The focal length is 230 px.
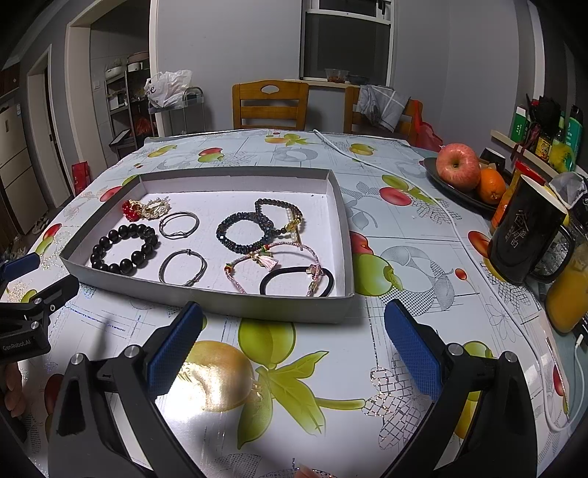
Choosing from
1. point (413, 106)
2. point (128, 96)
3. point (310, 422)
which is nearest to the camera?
point (310, 422)

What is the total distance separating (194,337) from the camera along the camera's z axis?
0.10 m

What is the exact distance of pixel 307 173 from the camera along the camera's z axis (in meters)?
0.28

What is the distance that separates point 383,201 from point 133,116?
2.57 meters

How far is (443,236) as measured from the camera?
24.3 cm

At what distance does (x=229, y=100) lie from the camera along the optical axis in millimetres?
1115

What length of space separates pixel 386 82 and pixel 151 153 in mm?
1317

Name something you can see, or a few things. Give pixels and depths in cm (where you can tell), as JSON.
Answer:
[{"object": "black mug", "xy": [525, 235]}, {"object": "shallow grey cardboard tray", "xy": [256, 306], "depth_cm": 14.3}, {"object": "black hair tie", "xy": [296, 280]}, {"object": "apple", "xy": [458, 164], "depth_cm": 29.1}, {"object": "big black bead bracelet", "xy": [125, 249]}, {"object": "pink cord bracelet", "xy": [271, 263]}]

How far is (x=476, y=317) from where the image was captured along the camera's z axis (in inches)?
5.93

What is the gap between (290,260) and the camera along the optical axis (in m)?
0.20

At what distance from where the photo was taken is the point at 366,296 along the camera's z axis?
0.584ft

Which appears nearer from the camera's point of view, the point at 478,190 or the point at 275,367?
the point at 275,367

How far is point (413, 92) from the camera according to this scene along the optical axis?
0.98m

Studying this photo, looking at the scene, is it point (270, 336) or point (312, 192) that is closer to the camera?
point (270, 336)

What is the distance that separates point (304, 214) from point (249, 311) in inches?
5.65

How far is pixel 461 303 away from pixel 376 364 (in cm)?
11.1

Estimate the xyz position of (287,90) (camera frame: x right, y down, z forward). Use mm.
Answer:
(-22, -778, 983)

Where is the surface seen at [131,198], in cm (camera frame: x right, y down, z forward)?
(-24.1, -6.5, 27.5)
